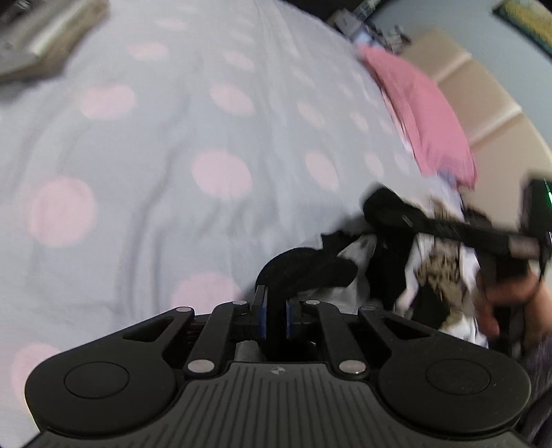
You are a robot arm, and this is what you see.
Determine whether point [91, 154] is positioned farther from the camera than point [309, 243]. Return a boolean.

false

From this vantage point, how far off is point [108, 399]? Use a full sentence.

The distance from the camera to point [108, 399] comes out to 40 millimeters.

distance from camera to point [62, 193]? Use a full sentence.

The range from the camera to point [62, 193] is 171 millimeters.

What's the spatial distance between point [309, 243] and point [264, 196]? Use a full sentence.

Between point [309, 243] and point [264, 196], the distance is 77 millimeters.

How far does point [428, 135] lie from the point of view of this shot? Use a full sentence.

Seen from the camera, point [428, 135] lies at a depth of 753 millimeters.

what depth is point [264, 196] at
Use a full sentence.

The distance from the camera to point [264, 196] comes out to 303 millimeters.

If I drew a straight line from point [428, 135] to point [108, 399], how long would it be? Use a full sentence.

The real-world distance between point [428, 135] and point [108, 399] is approximately 988 millimeters.

